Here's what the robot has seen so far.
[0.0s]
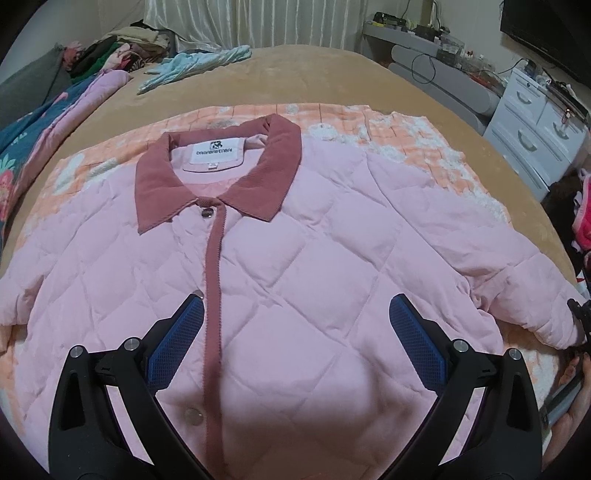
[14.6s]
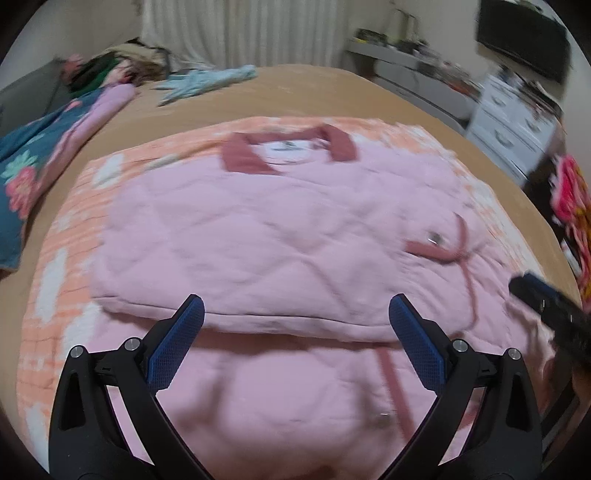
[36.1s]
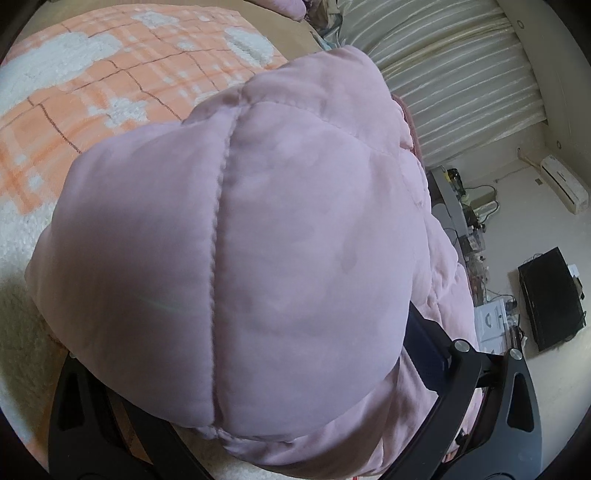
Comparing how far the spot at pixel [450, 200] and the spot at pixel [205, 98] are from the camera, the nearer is the spot at pixel [205, 98].
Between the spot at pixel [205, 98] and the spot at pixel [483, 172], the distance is 324.0 cm.
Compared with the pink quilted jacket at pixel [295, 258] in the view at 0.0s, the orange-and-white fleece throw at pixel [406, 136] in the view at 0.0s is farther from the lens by 16.7 cm.
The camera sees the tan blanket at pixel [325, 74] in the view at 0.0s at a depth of 60.1 cm.
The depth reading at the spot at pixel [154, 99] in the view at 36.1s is 12.6 cm.
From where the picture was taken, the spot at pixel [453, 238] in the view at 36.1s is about 160.1 cm away.
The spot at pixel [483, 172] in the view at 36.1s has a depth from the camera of 210.0 cm.
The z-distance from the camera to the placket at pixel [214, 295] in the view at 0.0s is 17.6 cm.
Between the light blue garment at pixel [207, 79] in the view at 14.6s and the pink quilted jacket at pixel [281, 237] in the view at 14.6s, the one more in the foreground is the pink quilted jacket.
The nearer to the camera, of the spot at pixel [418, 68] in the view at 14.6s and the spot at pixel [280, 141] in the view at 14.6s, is the spot at pixel [280, 141] in the view at 14.6s.
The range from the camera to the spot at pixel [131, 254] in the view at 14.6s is 17.6 cm.
